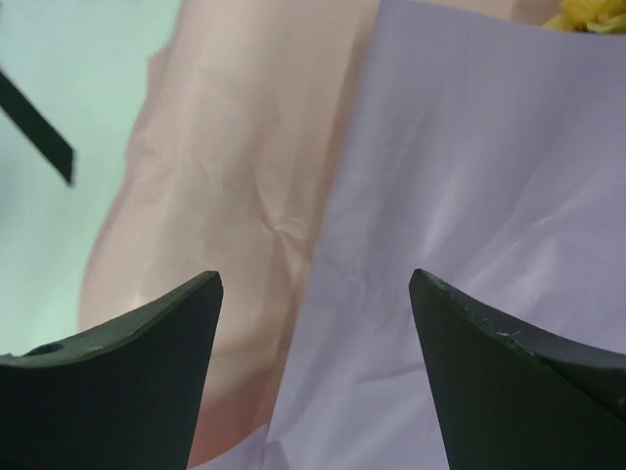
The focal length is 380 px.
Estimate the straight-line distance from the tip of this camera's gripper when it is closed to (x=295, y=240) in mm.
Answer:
141

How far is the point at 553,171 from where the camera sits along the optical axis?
0.209 meters

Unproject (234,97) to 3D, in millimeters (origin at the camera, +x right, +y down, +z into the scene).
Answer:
(-67, -114, 309)

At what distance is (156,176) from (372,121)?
0.196 meters

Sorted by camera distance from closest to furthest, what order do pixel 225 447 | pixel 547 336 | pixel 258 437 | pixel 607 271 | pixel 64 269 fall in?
1. pixel 547 336
2. pixel 607 271
3. pixel 258 437
4. pixel 225 447
5. pixel 64 269

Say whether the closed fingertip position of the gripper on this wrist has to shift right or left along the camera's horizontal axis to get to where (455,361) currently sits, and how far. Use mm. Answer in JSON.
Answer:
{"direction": "right", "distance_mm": 39}

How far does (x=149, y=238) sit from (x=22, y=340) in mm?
143

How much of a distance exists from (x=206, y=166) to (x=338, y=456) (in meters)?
0.229

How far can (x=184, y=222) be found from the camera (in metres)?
0.307

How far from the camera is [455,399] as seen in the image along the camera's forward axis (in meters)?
0.103

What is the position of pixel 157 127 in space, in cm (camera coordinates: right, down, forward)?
(-13.4, -9.2, 32.0)

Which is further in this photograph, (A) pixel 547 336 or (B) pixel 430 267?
(B) pixel 430 267

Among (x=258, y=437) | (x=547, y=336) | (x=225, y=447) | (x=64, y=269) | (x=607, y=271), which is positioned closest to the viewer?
(x=547, y=336)

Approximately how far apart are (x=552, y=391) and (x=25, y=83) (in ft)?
1.480

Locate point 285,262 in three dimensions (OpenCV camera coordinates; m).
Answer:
(-0.024, 0.019, 0.289)

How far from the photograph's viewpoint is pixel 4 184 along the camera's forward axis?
341 mm

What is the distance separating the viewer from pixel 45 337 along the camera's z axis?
0.319m

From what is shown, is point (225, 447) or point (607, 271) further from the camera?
point (225, 447)

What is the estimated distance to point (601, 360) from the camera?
6.3 cm

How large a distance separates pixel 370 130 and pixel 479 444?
0.161 m

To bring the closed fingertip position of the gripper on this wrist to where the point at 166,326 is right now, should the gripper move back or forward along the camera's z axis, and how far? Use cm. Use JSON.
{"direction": "back", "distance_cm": 5.2}

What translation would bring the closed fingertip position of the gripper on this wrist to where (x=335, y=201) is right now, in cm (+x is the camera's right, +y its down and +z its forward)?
(1.2, -3.7, 6.4)

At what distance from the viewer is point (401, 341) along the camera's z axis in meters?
0.221

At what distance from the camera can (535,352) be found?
71mm

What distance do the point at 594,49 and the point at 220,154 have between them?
25.2cm

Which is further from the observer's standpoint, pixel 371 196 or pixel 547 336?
pixel 371 196

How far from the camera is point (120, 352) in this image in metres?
0.076
